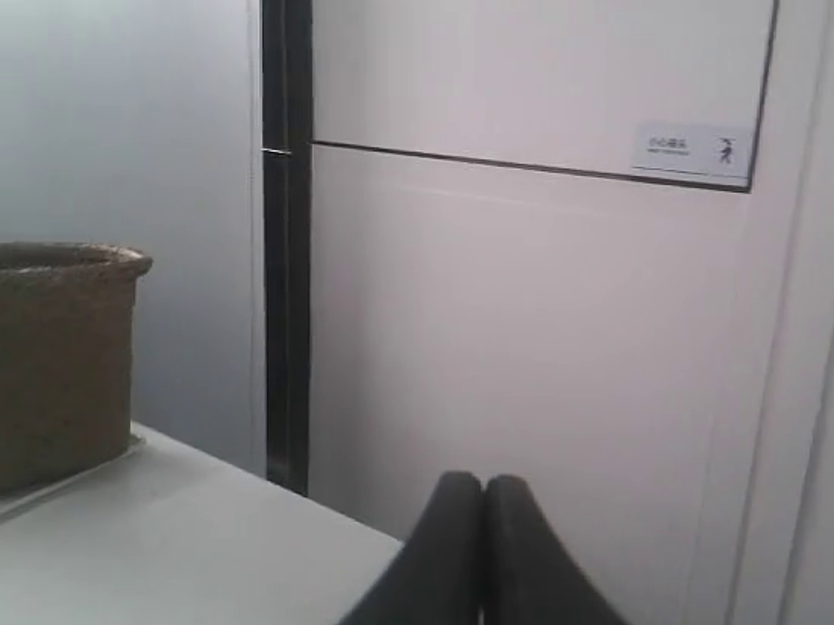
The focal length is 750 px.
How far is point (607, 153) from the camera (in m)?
1.041
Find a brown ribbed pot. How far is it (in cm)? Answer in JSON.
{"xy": [53, 366], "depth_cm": 80.1}
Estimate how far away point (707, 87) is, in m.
0.950
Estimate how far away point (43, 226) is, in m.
1.737
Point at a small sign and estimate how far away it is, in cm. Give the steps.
Position in the image: (692, 147)
Opposite edges: (634, 145), (750, 158)
Apparent span = sqrt((750 - 634)**2 + (158 - 145)**2) = 117 px
Physical span ~ 15.3 cm
Depth = focal length * physical span / apparent span = 750 * 15.3 / 117 = 98.1 cm
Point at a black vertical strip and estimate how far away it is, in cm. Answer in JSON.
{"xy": [287, 241], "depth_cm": 135.3}
